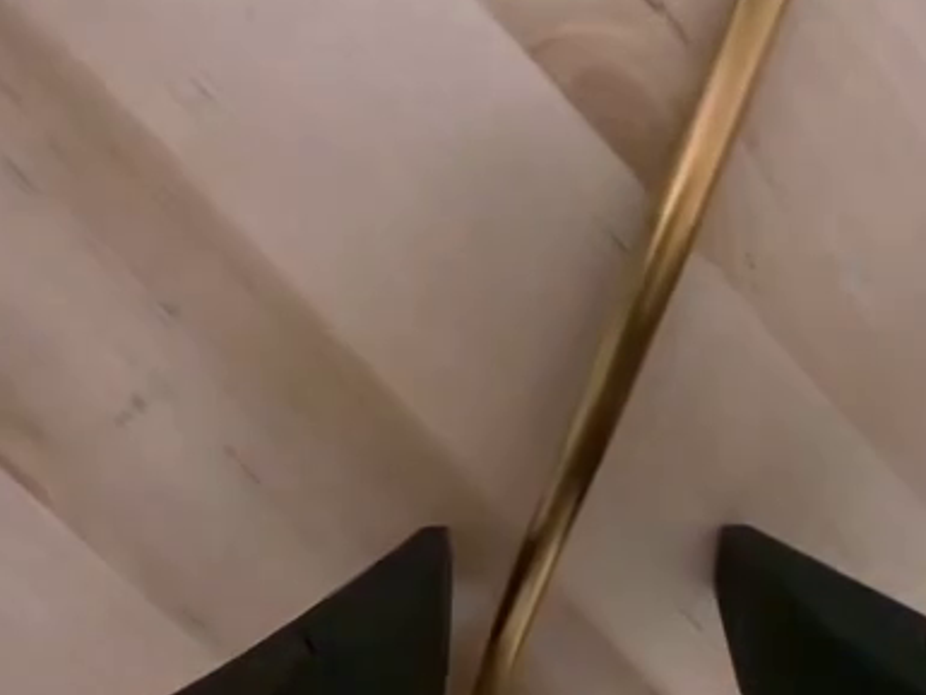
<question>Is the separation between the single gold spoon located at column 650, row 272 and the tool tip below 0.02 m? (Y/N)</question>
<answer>N</answer>
